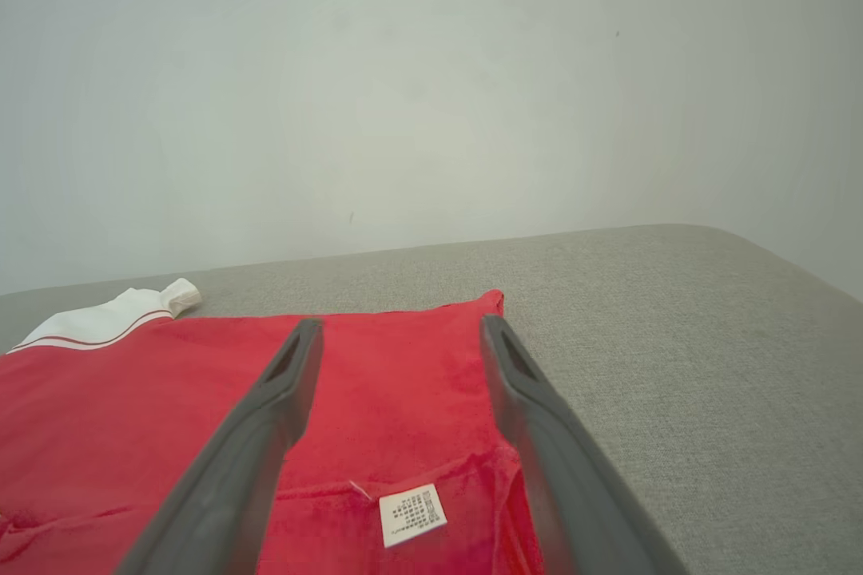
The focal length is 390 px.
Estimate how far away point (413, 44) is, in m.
0.49
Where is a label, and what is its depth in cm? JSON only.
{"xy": [413, 513], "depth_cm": 16.6}
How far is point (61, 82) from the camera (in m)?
0.52
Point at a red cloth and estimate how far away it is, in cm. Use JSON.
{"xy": [144, 415], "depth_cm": 23.9}
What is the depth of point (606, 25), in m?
0.47
